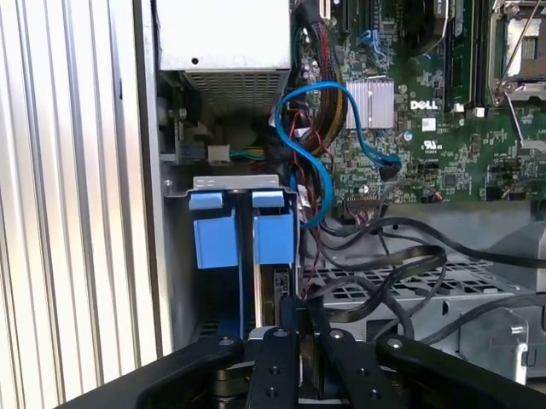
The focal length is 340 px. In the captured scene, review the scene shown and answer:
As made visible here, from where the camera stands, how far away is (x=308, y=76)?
29.4 cm

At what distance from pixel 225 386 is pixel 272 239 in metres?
0.088

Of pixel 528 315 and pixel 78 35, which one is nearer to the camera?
pixel 528 315

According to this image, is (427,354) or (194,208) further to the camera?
(194,208)

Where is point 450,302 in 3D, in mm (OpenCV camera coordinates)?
(133, 70, 251)

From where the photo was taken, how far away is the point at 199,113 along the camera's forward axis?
20.5 cm

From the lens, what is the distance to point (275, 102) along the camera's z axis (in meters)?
0.239

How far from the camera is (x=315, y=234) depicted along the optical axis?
32.7 centimetres

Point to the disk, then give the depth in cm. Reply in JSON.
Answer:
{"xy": [275, 238], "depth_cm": 17.9}

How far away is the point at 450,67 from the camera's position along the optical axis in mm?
306

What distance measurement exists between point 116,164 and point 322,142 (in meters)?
0.196

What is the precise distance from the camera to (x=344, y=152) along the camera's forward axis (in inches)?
12.27

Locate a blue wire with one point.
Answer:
(323, 84)

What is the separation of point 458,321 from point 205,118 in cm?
22.6

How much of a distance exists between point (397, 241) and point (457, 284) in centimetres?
7.8

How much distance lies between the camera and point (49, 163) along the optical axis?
0.312 meters

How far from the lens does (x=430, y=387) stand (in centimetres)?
9.1

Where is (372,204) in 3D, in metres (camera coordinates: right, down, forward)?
(0.094, -0.004, 0.318)

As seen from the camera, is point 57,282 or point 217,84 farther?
point 57,282
